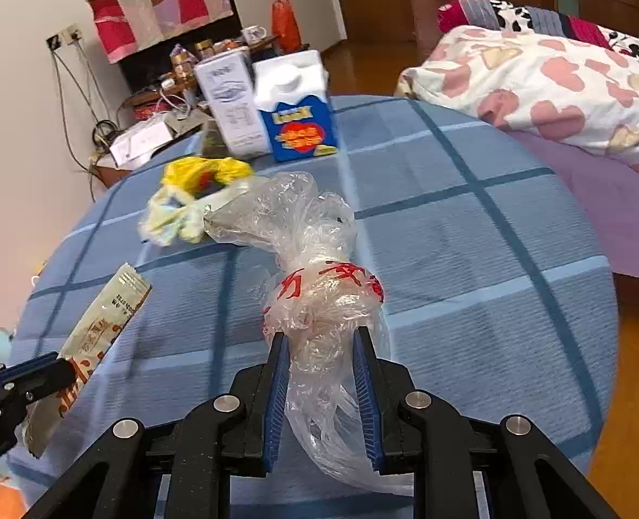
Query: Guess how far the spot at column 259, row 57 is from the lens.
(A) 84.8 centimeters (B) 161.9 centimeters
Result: B
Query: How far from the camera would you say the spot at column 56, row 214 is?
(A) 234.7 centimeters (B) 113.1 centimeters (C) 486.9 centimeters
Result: B
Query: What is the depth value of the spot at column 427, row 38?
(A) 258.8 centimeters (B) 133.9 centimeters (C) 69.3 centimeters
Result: A
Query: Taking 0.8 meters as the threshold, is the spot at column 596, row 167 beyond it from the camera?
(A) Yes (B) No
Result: B
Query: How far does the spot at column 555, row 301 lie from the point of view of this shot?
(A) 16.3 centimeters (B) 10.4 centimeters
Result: A
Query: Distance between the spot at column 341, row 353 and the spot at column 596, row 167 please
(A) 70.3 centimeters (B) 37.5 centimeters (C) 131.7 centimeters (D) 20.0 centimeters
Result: A
